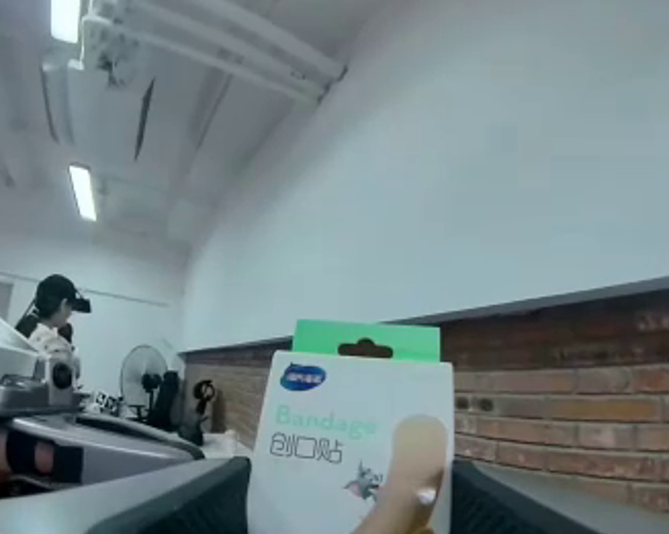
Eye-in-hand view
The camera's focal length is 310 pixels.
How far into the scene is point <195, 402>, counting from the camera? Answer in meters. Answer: 2.34 meters
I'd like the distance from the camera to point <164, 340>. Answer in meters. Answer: 4.24 meters
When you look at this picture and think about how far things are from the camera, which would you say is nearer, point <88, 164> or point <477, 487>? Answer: Point <477, 487>
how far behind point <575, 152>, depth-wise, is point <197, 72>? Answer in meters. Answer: 1.60 meters
